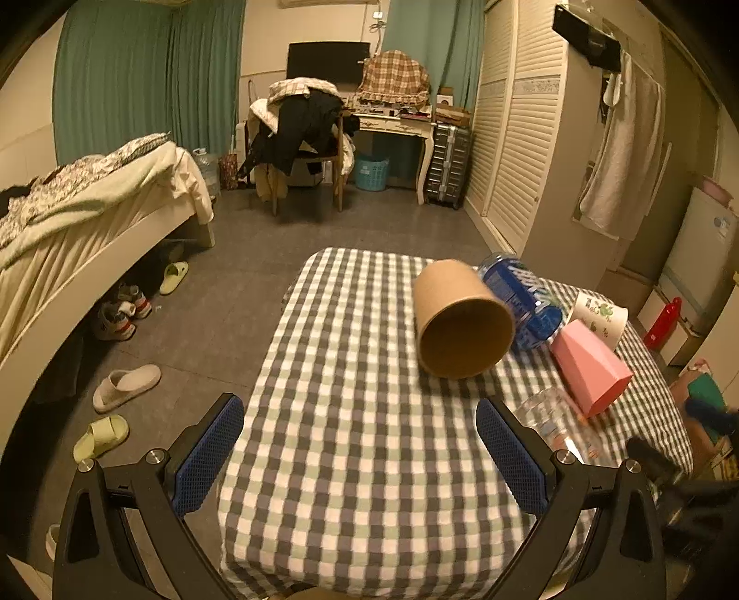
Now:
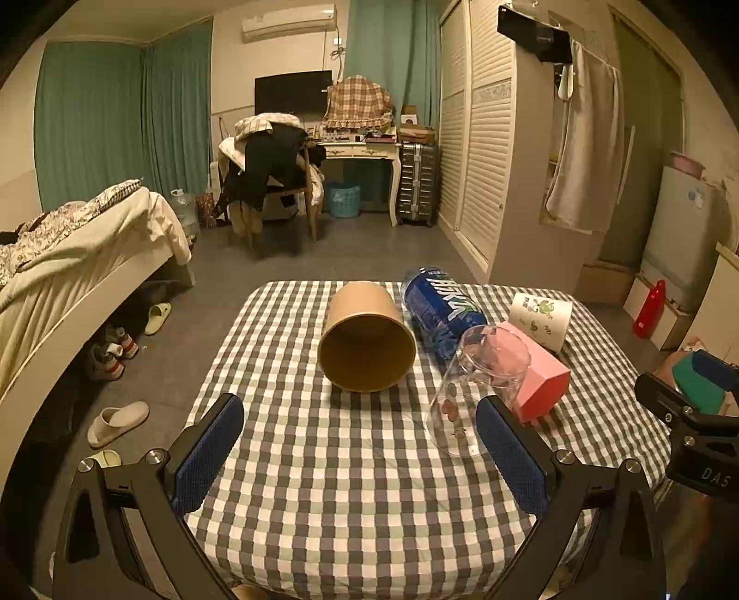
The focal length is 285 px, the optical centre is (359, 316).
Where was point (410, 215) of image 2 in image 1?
[438, 195]
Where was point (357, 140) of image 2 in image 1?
[391, 114]
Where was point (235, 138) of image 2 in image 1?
[268, 100]
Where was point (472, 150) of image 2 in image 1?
[508, 139]
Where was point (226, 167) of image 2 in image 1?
[256, 129]
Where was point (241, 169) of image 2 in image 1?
[273, 131]
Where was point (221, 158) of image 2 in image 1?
[251, 119]
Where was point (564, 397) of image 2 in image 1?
[617, 398]
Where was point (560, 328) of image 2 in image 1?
[617, 332]
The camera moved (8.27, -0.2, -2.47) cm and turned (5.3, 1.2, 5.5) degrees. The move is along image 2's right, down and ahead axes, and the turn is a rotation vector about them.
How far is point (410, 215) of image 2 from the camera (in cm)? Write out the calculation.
Match in image 1: (438, 195)
Lens distortion: too large to triangulate
Estimated depth: about 228.9 cm
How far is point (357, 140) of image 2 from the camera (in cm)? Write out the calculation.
Match in image 1: (391, 114)
Lens distortion: too large to triangulate
Estimated depth: about 201.0 cm
